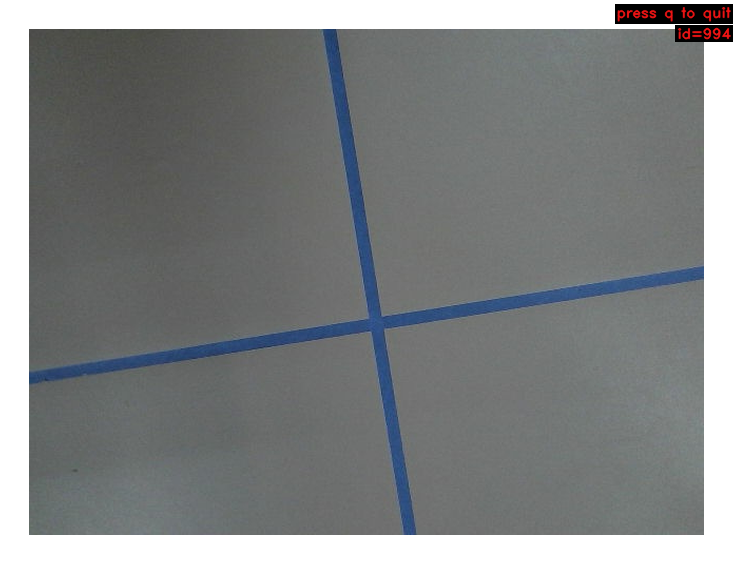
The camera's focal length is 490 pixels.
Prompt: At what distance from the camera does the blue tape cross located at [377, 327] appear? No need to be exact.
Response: 39 cm

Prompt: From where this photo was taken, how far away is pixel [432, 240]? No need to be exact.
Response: 38 cm

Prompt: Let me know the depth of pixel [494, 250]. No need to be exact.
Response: 38 cm

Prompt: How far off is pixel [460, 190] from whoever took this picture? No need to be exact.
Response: 38 cm

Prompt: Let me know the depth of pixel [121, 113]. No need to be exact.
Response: 38 cm

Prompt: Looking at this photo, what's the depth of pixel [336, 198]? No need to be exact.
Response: 38 cm

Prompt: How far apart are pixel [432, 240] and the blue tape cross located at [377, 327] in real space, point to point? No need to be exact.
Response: 8 cm

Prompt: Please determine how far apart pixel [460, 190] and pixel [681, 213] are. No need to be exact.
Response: 17 cm

